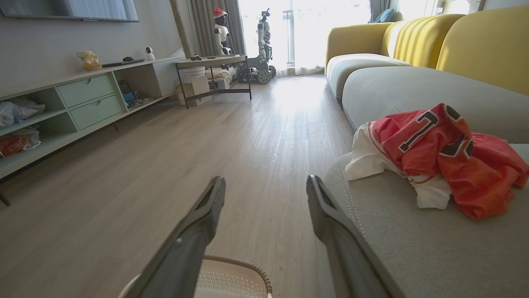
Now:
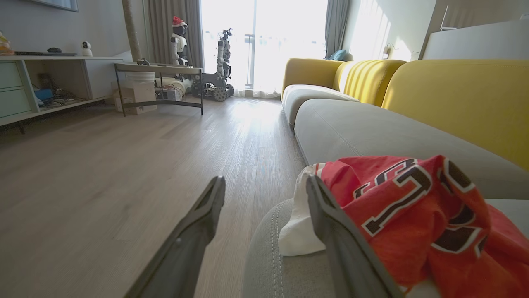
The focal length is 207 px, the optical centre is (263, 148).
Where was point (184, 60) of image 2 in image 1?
[228, 49]
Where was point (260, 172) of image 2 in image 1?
[313, 144]
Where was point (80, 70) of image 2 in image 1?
[150, 73]
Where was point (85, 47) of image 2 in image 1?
[148, 52]
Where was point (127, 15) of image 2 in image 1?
[176, 16]
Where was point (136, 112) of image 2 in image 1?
[196, 104]
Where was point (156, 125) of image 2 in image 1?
[215, 113]
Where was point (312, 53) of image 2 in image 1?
[355, 18]
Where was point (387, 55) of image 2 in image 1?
[441, 9]
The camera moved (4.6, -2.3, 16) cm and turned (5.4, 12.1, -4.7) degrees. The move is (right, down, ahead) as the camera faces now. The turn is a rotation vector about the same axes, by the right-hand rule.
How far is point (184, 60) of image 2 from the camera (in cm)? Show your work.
In image 1: (228, 49)
Lens distortion: small
Without the rotation = (228, 49) rotated by (-5.4, -12.1, 4.7) degrees = (191, 63)
Disparity in x = 191 - 184 = 7 px, too small to triangulate
Depth by eye ≈ 307.2 cm
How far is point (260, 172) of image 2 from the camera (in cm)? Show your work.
In image 1: (313, 144)
Lens distortion: small
Without the rotation = (313, 144) rotated by (-5.4, -12.1, 4.7) degrees = (268, 166)
Disparity in x = 268 - 260 = 8 px, too small to triangulate
Depth by eye ≈ 117.0 cm
